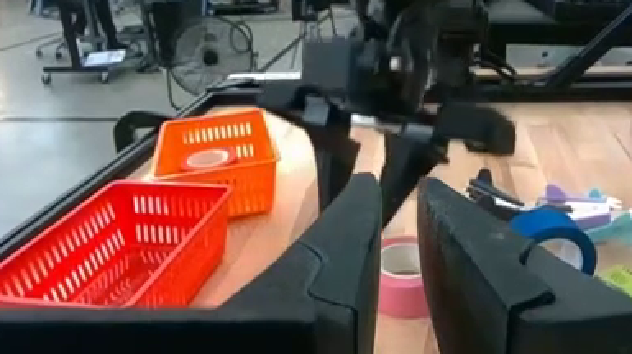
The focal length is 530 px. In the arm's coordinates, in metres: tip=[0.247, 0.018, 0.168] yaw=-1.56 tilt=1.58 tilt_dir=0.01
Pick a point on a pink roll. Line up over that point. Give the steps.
Pink roll: pixel (401, 292)
Spot straight below the gripper: below the picture
Gap right in the picture ≈ 0.011 m
Gap up in the picture ≈ 0.221 m
Picture right, in the arm's axes = (cos(yaw), sin(yaw)) = (cos(-1.56), sin(-1.56)) = (0.011, -1.000)
Picture up, in the arm's axes = (-sin(yaw), cos(yaw)) = (1.000, 0.011)
Move = gap right · picture right + gap up · picture up = 0.011 · (0.011, -1.000) + 0.221 · (1.000, 0.011) = (0.221, -0.009) m
Goal = tip + move = (0.247, 0.018) + (0.221, -0.009) = (0.468, 0.009) m
Distance to move = √(0.221² + (-0.009)²) = 0.221 m
Lined up to begin with (within 0.02 m)? 0.221 ≥ 0.02, so no
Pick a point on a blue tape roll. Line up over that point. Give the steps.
Blue tape roll: pixel (558, 225)
Spot straight below the gripper: below the picture
Gap right in the picture ≈ 0.129 m
Gap up in the picture ≈ 0.235 m
Picture right, in the arm's axes = (cos(yaw), sin(yaw)) = (cos(-1.56), sin(-1.56)) = (0.011, -1.000)
Picture up, in the arm's axes = (-sin(yaw), cos(yaw)) = (1.000, 0.011)
Move = gap right · picture right + gap up · picture up = 0.129 · (0.011, -1.000) + 0.235 · (1.000, 0.011) = (0.236, -0.126) m
Goal = tip + move = (0.247, 0.018) + (0.236, -0.126) = (0.483, -0.108) m
Distance to move = √(0.236² + (-0.126)²) = 0.268 m
Lined up to begin with (within 0.02 m)? 0.268 ≥ 0.02, so no
